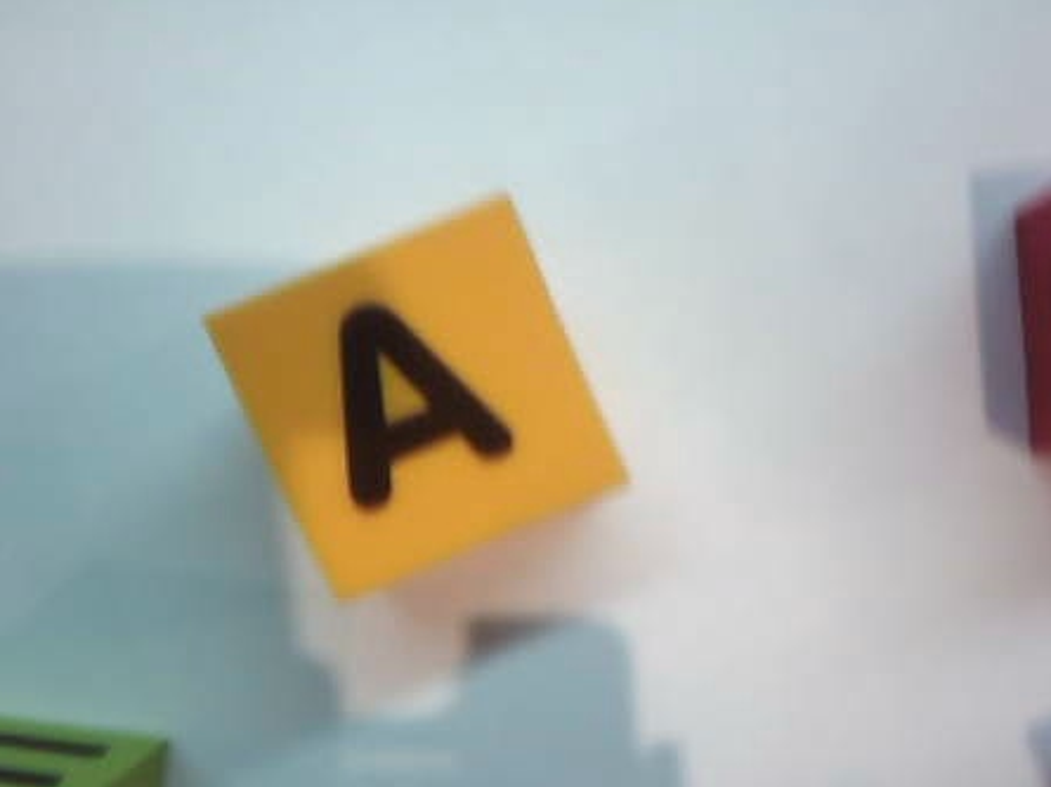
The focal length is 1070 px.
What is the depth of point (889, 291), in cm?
21.0
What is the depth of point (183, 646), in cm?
21.6
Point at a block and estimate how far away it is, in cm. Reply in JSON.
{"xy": [407, 381], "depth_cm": 16.2}
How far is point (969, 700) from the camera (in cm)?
21.5
